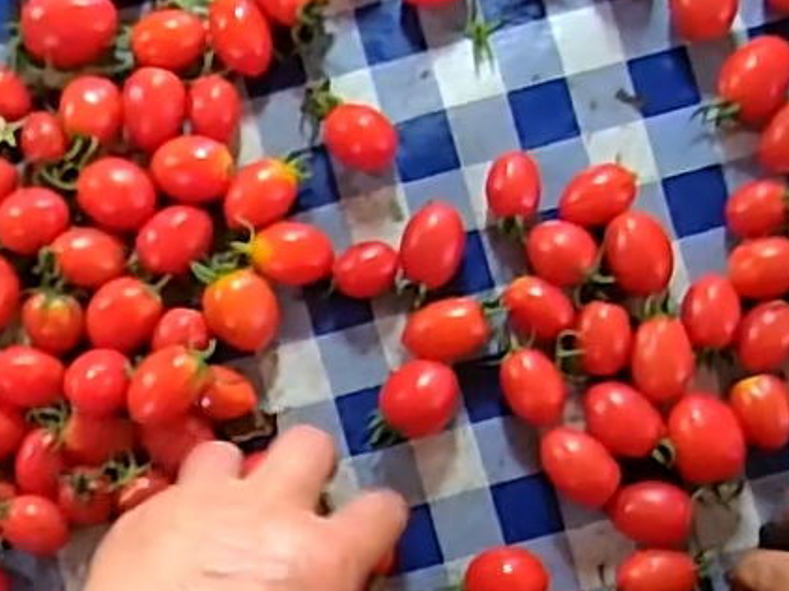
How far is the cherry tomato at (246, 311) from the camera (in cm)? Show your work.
Endpoints: (245, 268), (245, 353)
Physical size ≈ 3.3 cm
Size in the image = 353 − 268 = 85 px
Focal length ≈ 1070 px
Depth = focal length × physical size ÷ size in the image = 1070 × 3.3 ÷ 85 = 41.5 cm
